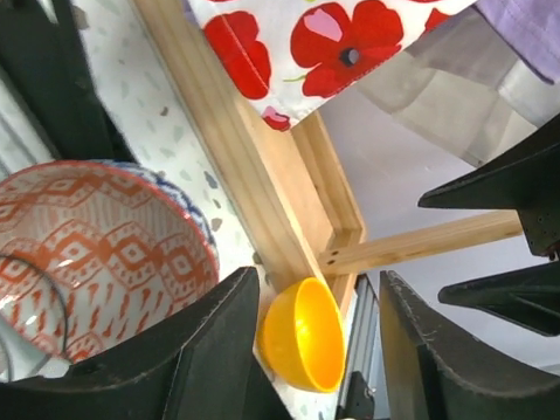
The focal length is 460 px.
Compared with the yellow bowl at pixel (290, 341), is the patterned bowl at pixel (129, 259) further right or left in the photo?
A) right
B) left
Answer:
B
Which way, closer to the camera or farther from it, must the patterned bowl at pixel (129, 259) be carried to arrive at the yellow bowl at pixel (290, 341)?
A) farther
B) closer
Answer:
A
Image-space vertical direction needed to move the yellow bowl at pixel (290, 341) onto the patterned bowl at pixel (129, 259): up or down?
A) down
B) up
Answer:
B
